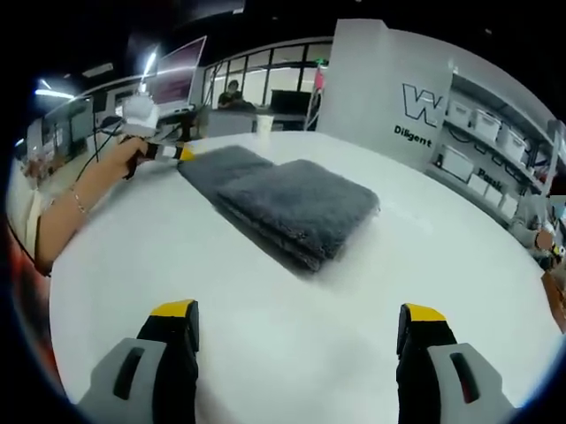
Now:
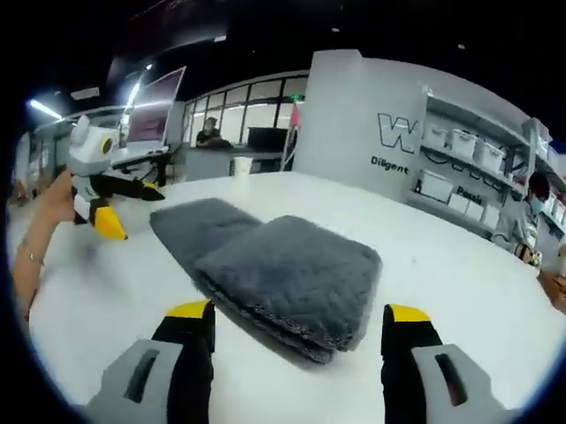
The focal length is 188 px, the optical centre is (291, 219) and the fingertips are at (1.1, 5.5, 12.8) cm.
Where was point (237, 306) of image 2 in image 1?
[249, 219]
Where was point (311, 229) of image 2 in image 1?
[321, 171]
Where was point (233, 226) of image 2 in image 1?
[252, 168]
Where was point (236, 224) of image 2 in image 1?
[255, 166]
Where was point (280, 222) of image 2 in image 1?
[294, 164]
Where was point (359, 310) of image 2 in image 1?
[350, 229]
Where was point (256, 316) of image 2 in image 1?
[263, 225]
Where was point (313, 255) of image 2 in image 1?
[318, 188]
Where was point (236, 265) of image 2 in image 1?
[252, 189]
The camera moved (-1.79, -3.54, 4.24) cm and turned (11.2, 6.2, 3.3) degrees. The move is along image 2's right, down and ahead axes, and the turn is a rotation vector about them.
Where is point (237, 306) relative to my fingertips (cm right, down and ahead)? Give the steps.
Same point in image 1: (249, 219)
Lens distortion: too large to triangulate
Depth ≈ 15.3 cm
Right of the camera ≈ -4.9 cm
Down from the camera ≈ 7.9 cm
Offset = (right, down, depth) - fingertips = (-4.9, 7.9, 15.3) - (1.1, 5.5, 12.8) = (-6.0, 2.4, 2.5) cm
Would closing now pinch that exact spot? no
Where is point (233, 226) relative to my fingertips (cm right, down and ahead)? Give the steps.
Same point in image 1: (252, 168)
Lens distortion: too large to triangulate
Depth ≈ 31.7 cm
Right of the camera ≈ -10.0 cm
Down from the camera ≈ 1.2 cm
Offset = (right, down, depth) - fingertips = (-10.0, 1.2, 31.7) - (1.1, 5.5, 12.8) = (-11.1, -4.3, 18.9) cm
Would closing now pinch that exact spot? no
